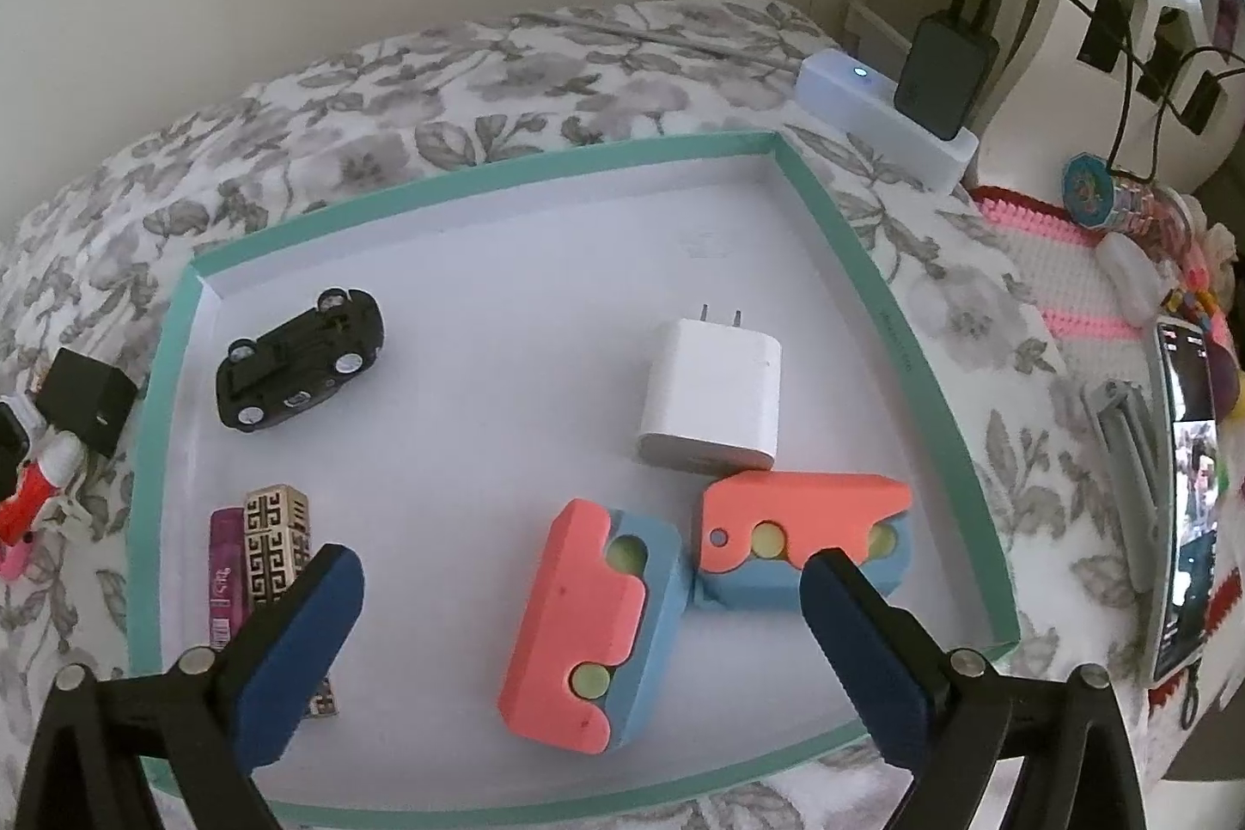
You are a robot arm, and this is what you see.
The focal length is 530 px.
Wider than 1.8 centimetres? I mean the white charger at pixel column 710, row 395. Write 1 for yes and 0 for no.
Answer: 1
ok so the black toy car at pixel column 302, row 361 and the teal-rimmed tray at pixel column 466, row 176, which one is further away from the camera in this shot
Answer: The teal-rimmed tray
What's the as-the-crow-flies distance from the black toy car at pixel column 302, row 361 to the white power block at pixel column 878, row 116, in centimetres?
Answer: 31.0 centimetres
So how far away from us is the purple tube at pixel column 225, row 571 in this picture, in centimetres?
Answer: 14.9 centimetres
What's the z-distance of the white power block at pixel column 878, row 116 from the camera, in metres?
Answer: 0.233 metres
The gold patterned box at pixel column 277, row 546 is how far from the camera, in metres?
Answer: 0.149 metres
